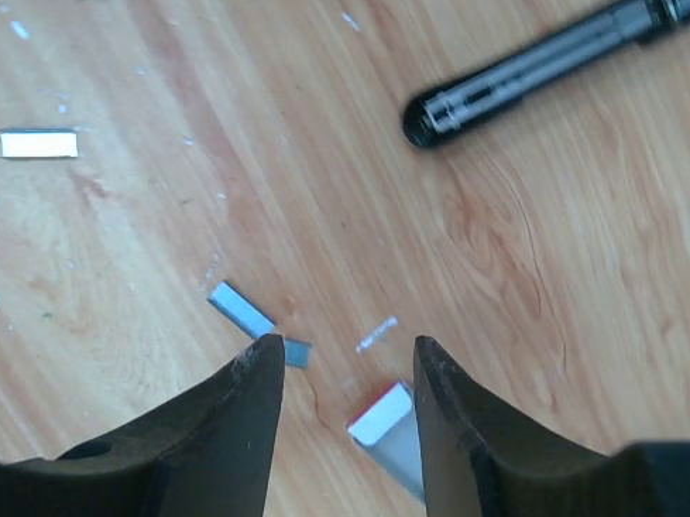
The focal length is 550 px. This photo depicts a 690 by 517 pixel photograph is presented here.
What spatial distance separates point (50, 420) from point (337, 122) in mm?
206

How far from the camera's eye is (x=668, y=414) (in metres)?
0.303

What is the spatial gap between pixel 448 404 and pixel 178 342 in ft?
0.688

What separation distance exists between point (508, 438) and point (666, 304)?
0.270 m

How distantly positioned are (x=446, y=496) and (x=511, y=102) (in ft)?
0.703

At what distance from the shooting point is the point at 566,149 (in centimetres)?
28.6

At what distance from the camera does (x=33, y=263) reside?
0.882 feet

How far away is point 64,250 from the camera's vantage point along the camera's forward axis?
0.270 metres

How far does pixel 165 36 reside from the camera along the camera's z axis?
266 millimetres

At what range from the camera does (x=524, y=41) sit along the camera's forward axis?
280 mm

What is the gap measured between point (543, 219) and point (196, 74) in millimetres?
190

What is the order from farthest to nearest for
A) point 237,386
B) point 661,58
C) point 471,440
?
point 661,58 → point 237,386 → point 471,440

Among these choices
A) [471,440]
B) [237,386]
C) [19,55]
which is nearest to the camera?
[471,440]

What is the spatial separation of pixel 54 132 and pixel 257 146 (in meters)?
0.094

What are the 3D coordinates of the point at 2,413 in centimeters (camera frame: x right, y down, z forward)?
(-16.8, 7.6, 27.3)

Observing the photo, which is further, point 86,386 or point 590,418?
point 590,418

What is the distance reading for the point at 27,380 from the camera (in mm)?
273

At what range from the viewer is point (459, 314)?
0.289 meters

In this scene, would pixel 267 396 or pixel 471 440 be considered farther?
pixel 267 396

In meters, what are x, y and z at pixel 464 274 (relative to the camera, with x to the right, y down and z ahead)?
(0.064, 0.009, 0.287)

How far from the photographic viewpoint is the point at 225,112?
10.67 inches

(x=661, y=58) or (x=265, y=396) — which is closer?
(x=265, y=396)

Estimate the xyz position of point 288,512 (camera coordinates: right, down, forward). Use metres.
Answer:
(-0.030, 0.135, 0.289)
